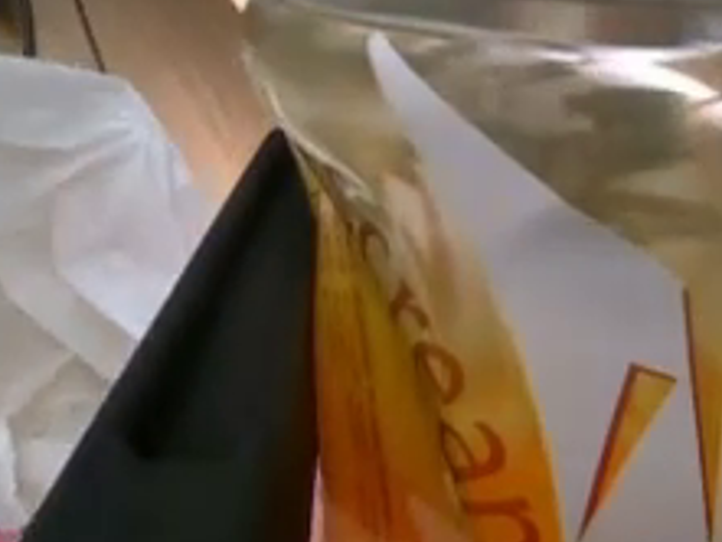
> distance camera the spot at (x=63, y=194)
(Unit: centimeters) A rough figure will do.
42 cm
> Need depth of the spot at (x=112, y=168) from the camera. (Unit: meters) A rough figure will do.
0.41 m
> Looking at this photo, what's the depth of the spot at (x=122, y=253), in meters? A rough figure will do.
0.42 m
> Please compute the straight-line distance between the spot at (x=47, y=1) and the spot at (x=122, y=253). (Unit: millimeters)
375 mm
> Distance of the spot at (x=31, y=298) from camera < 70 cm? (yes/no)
yes
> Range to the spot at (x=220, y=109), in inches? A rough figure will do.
26 in
